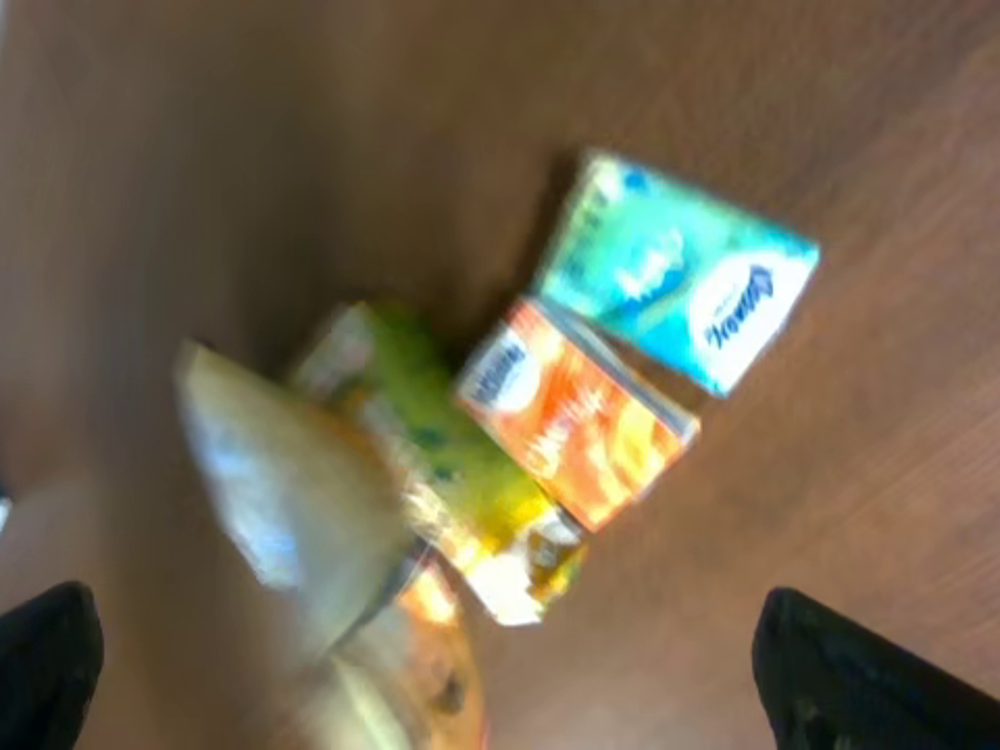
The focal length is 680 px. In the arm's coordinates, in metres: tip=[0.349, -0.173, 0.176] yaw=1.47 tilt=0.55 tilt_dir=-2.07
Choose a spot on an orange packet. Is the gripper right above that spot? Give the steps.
Orange packet: pixel (578, 417)
Where the gripper would land: (657, 390)
Gap right in the picture ≈ -0.025 m
Gap up in the picture ≈ -0.012 m
Picture right, in the arm's axes = (cos(yaw), sin(yaw)) = (cos(1.47), sin(1.47)) = (0.101, 0.995)
Picture up, in the arm's axes = (-sin(yaw), cos(yaw)) = (-0.995, 0.101)
Move = gap right · picture right + gap up · picture up = -0.025 · (0.101, 0.995) + (-0.012) · (-0.995, 0.101) = (0.009, -0.026) m
Goal = tip + move = (0.349, -0.173) + (0.009, -0.026) = (0.358, -0.199) m
Length of the move = √(0.009² + (-0.026)²) = 0.028 m
Lined up (within 0.02 m)? 0.028 ≥ 0.02, so no
